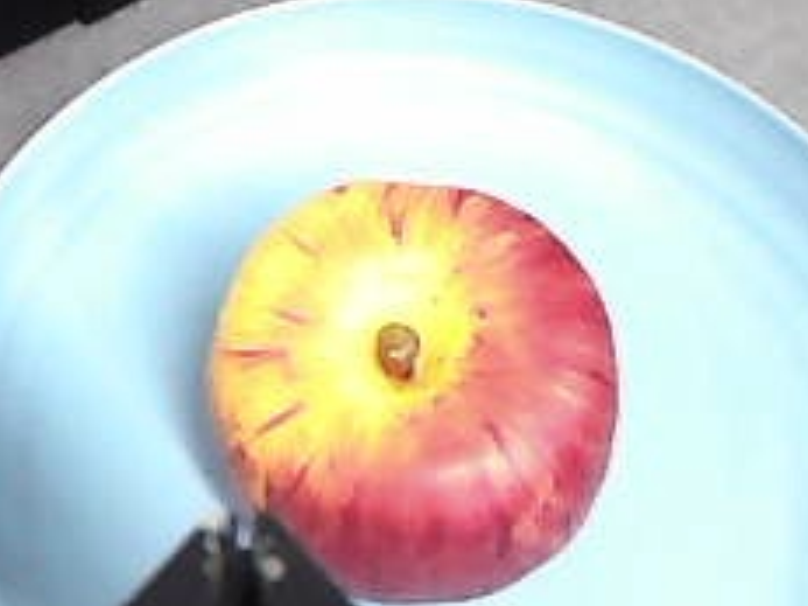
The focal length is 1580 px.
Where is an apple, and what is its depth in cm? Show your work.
Location: (410, 369)
Edge pixels: (412, 187), (412, 600)
Span in the image = 600 - 187 = 413 px
Physical span ≈ 7.5 cm
Distance from the camera = focal length · physical span / span in the image = 1580 · 7.5 / 413 = 28.7 cm
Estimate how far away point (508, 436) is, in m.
0.271
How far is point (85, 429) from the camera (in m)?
0.318
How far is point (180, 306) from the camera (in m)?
0.333
